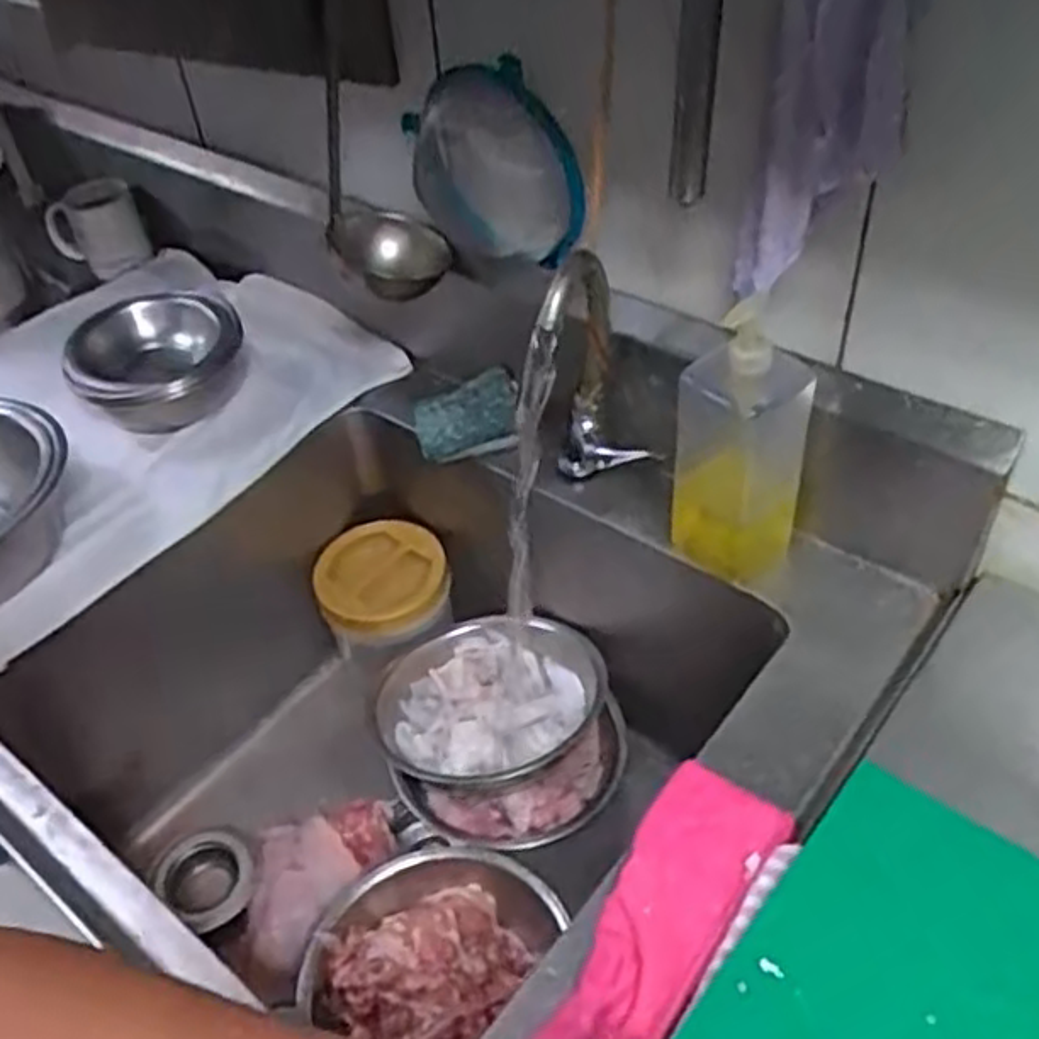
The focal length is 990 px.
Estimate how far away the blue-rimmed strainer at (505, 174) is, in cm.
85.5
